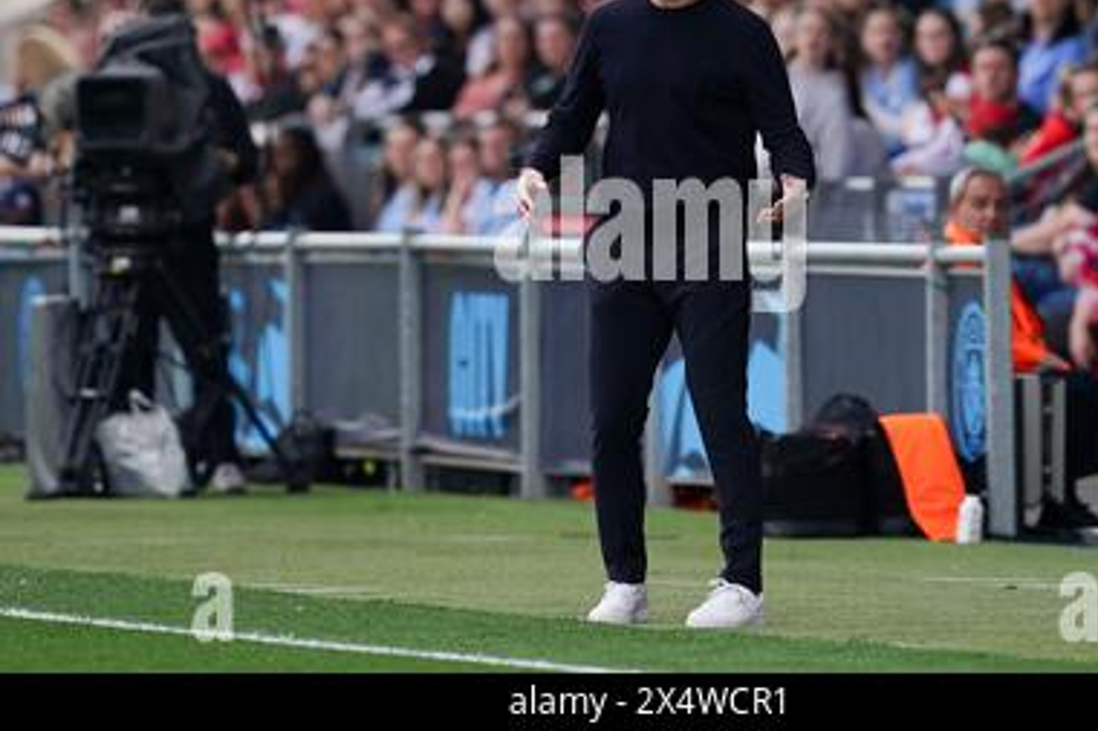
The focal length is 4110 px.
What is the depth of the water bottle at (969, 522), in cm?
1617.2
